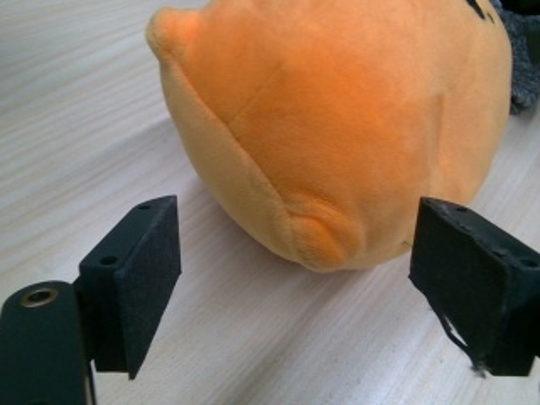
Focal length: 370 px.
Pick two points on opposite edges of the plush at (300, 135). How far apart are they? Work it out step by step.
Actual span ≈ 12.9 cm
Edge pixels: (181, 135), (500, 135)
Span in the image = 500 − 181 = 319 px
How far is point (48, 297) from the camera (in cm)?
6.5
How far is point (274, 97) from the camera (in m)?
0.113
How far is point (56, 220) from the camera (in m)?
0.168
